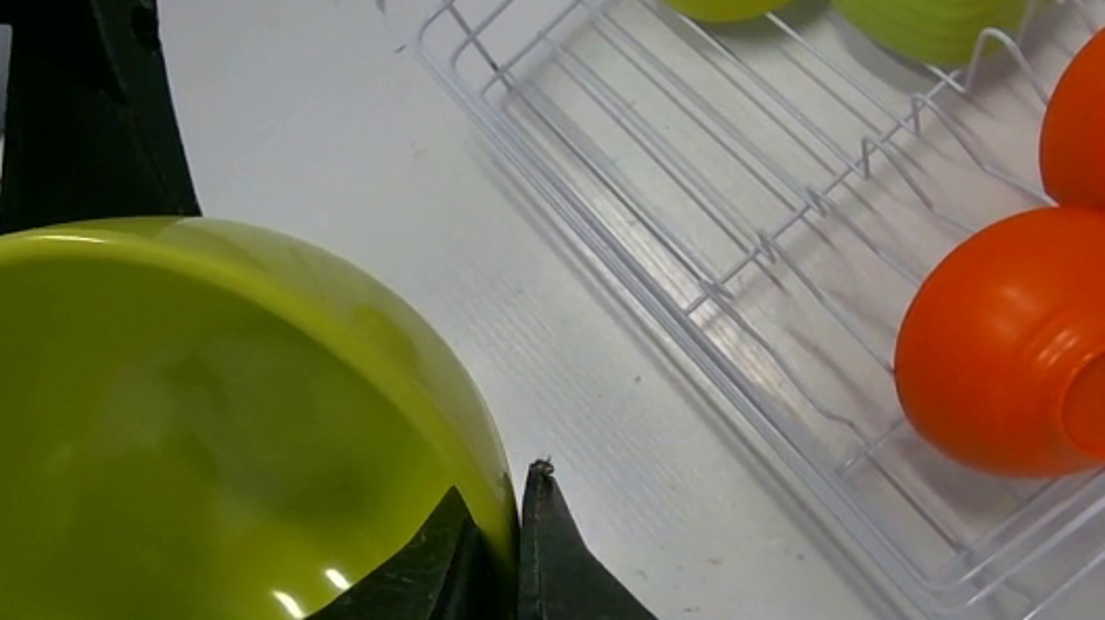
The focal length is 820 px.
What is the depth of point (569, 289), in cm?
46.9
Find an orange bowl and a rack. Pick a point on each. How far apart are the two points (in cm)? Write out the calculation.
Orange bowl: at (1043, 364), depth ~ 28.4 cm
Rack: at (767, 176), depth ~ 44.5 cm
Difference across the image ~ 11.9 cm
Depth difference = 44.5 - 28.4 = 16.1 cm
Distance = sqrt(difference across the image**2 + depth difference**2) = sqrt(11.9**2 + 16.1**2) = 20.0 cm
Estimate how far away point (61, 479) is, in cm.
16.3
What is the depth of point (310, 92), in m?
0.556
